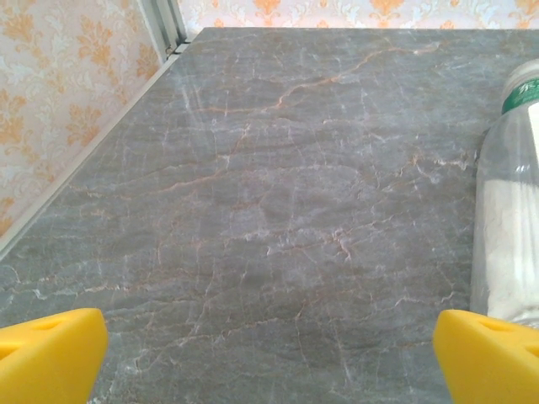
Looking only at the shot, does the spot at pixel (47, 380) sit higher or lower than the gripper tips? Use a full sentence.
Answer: The spot at pixel (47, 380) is lower in the shot.
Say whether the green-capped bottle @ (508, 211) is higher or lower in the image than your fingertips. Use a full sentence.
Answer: In the image, the green-capped bottle @ (508, 211) appears higher than the fingertips.
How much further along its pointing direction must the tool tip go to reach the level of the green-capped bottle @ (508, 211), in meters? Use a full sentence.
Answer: To be level with the green-capped bottle @ (508, 211), the gripper must still advance 0.06 meters.
